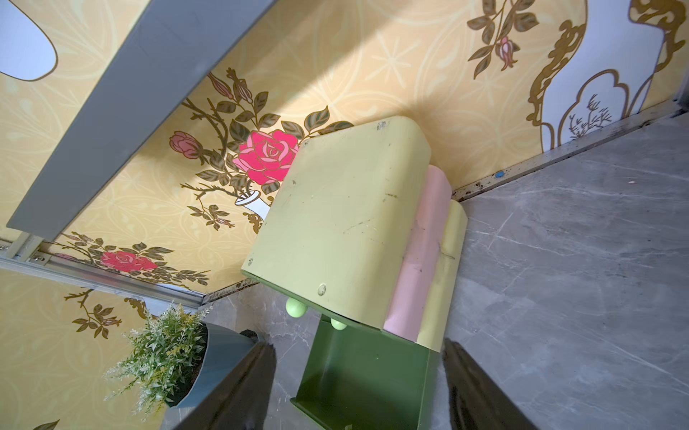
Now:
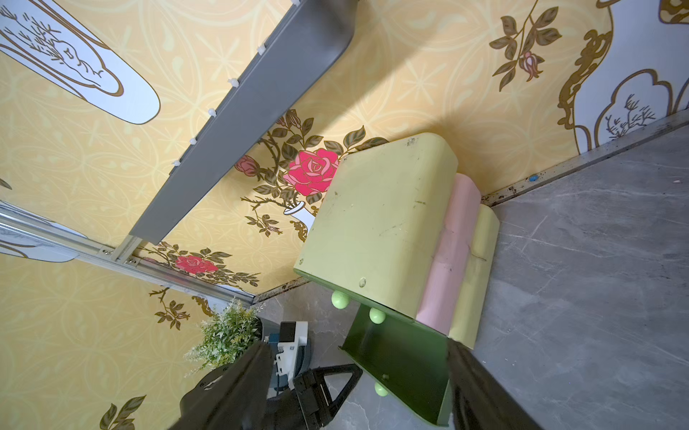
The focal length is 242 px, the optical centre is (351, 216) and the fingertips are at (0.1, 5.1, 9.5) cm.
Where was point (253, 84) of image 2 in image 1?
[163, 16]
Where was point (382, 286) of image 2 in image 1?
[344, 295]
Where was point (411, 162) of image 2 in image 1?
[381, 148]
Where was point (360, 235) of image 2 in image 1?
[321, 232]
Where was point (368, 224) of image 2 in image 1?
[330, 219]
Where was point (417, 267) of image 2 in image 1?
[385, 270]
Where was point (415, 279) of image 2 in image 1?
[383, 285]
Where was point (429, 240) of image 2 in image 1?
[400, 239]
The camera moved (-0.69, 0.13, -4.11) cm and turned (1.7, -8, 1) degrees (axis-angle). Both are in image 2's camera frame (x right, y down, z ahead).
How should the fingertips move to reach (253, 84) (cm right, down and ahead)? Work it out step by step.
Match in image 1: (163, 16)
Lens distortion: small
Corrected for the turn = (163, 16) rotated by (-1.7, 8, -1) degrees = (213, 47)
Shift in x = 213 − 253 = -40 px
Pixels from centre = 213 − 351 = -138 px
Depth = (focal length × move right − pixels from centre × move ahead) / shift = (242 × (-0.69) − (-138) × (-4.11)) / (-40) = (-166.98 − 567.18) / (-40) = -734.16 / (-40) = 18.4 cm
Right of the camera ≈ -7.5 cm
Down from the camera ≈ -9.4 cm
Offset = (right, down, depth) − fingertips = (-7.5, -9.4, 18.4) − (0.1, 5.1, 9.5) = (-7.6, -14.5, 8.9) cm
Would closing now pinch that exact spot? no
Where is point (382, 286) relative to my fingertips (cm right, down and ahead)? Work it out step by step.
Match in image 1: (344, 295)
Lens distortion: small
Corrected for the turn = (344, 295) rotated by (-1.7, 8, -1) degrees = (379, 303)
Shift in y = 303 − 286 = 17 px
Pixels from centre = 303 − 216 = 87 px
Depth = (focal length × move down − pixels from centre × move ahead) / shift = (242 × 0.13 − 87 × (-4.11)) / 17 = (31.46 − (-357.57)) / 17 = 389.03 / 17 = 22.9 cm
Right of the camera ≈ 2.9 cm
Down from the camera ≈ 6.2 cm
Offset = (right, down, depth) − fingertips = (2.9, 6.2, 22.9) − (0.1, 5.1, 9.5) = (2.8, 1.1, 13.4) cm
Would closing now pinch that exact spot? no
